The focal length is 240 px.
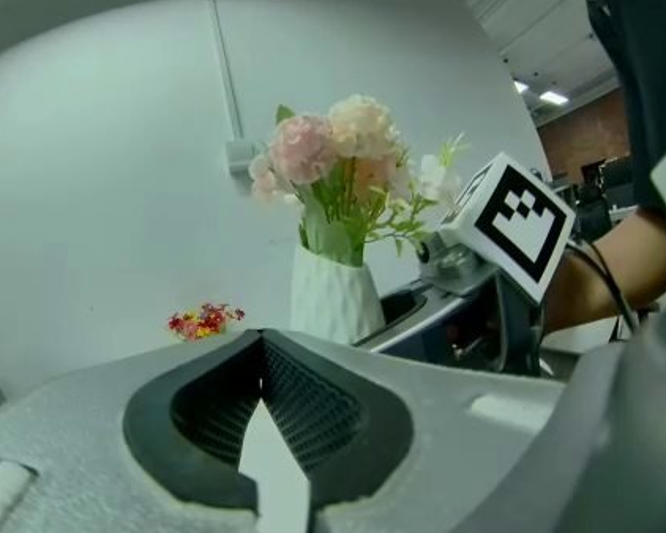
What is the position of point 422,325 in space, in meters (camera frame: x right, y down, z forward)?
(0.048, 0.032, 0.131)

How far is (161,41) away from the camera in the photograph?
1.528 ft

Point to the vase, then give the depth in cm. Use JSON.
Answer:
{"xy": [332, 297], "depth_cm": 16.3}

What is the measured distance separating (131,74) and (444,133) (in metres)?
1.277

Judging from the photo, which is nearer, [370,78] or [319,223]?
[319,223]

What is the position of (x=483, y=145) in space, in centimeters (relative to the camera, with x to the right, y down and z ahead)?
(79.1, -55.7, 106.6)

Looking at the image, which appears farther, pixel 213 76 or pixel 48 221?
pixel 213 76

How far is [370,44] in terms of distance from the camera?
80.6cm

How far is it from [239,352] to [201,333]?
471 millimetres

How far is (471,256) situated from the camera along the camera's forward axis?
0.149 metres

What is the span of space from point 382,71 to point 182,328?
3.883ft

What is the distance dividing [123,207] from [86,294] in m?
0.285

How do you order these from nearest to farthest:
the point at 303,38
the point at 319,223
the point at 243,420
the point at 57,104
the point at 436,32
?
the point at 243,420, the point at 319,223, the point at 57,104, the point at 303,38, the point at 436,32

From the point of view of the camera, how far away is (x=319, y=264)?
0.165 metres

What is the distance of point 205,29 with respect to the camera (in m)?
0.527

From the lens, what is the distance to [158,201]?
53.0 centimetres

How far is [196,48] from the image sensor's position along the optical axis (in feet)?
1.717

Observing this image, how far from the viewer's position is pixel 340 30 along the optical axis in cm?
74.8
